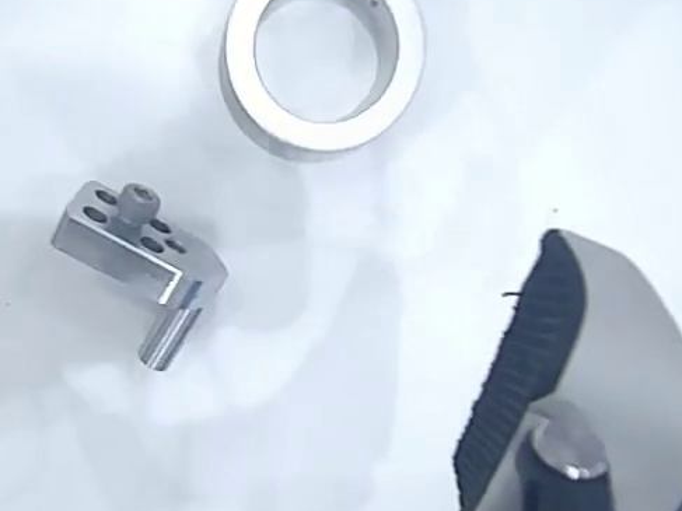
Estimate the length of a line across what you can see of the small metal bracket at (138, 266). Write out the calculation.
Physical size ≈ 4.2 cm
Opposite edges: (72, 200), (195, 324)
Apparent size = √((195 − 72)² + (324 − 200)²) = 175 px
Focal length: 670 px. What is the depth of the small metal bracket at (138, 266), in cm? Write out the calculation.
Depth = focal length × physical size ÷ apparent size = 670 × 4.2 ÷ 175 = 16.1 cm
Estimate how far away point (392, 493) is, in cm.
19.8
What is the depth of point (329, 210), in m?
0.181
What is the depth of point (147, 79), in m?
0.172
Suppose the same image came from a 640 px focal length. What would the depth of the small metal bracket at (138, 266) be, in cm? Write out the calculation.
Depth = focal length × physical size ÷ apparent size = 640 × 4.2 ÷ 175 = 15.4 cm
